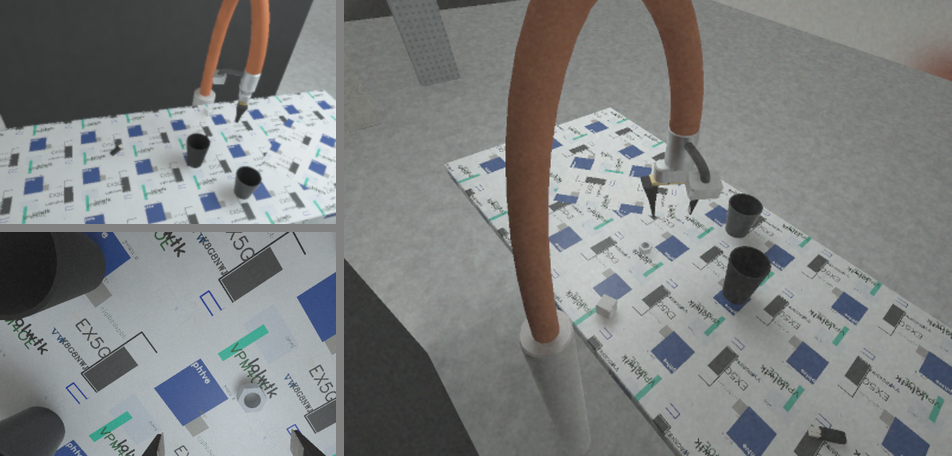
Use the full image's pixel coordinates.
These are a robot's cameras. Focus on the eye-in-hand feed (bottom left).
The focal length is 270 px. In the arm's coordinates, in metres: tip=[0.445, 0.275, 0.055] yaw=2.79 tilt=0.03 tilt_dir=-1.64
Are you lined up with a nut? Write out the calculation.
Nut: at (252, 404)
Where the gripper would land: (216, 364)
Error right in the image ~ 0.036 m
Error up in the image ~ -0.043 m
Image right, in the arm's axes = (cos(yaw), sin(yaw)) = (cos(2.79), sin(2.79)) = (-0.939, 0.344)
Image up, in the arm's axes = (-sin(yaw), cos(yaw)) = (-0.344, -0.939)
Move = error right * image right + error up * image up = 0.036 * (-0.939, 0.344) + (-0.043) * (-0.344, -0.939) = (-0.019, 0.053) m
Goal = tip + move = (0.445, 0.275) + (-0.019, 0.053) = (0.426, 0.328) m
Length of the move = sqrt((-0.019)**2 + 0.053**2) = 0.056 m
Lined up (within 0.02 m)? 0.056 >= 0.02, so no
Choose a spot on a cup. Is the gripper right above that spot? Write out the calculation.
Cup: at (20, 253)
Where the gripper would land: (216, 364)
Error right in the image ~ -0.152 m
Error up in the image ~ 0.107 m
Image right, in the arm's axes = (cos(yaw), sin(yaw)) = (cos(2.79), sin(2.79)) = (-0.939, 0.344)
Image up, in the arm's axes = (-sin(yaw), cos(yaw)) = (-0.344, -0.939)
Move = error right * image right + error up * image up = -0.152 * (-0.939, 0.344) + 0.107 * (-0.344, -0.939) = (0.106, -0.153) m
Goal = tip + move = (0.445, 0.275) + (0.106, -0.153) = (0.551, 0.122) m
Length of the move = sqrt(0.106**2 + (-0.153)**2) = 0.186 m
Lined up (within 0.02 m)? 0.186 >= 0.02, so no
